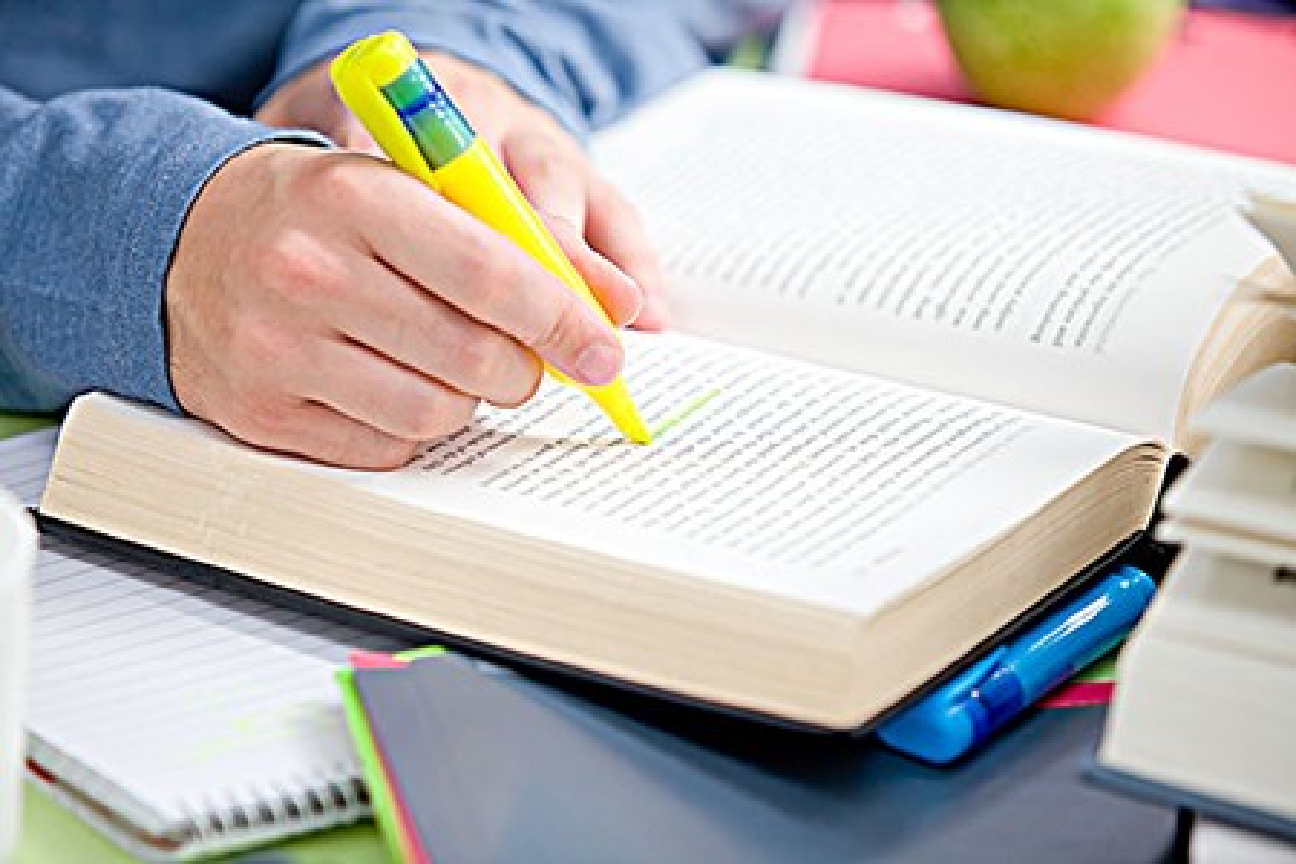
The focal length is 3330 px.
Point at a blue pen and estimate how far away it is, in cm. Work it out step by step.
Location: (1020, 672)
Edges: (900, 750), (1153, 583)
Apparent size = √((1153 − 900)² + (750 − 583)²) = 303 px
Real size ≈ 6.4 cm
Depth = focal length × real size ÷ apparent size = 3330 × 6.4 ÷ 303 = 70.3 cm
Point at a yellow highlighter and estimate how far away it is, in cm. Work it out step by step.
Location: (459, 171)
Edges: (358, 41), (649, 439)
Apparent size = √((649 − 358)² + (439 − 41)²) = 493 px
Real size ≈ 10.7 cm
Depth = focal length × real size ÷ apparent size = 3330 × 10.7 ÷ 493 = 72.3 cm
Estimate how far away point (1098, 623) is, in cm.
71.9
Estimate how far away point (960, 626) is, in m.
0.688
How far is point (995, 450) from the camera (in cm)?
74.2
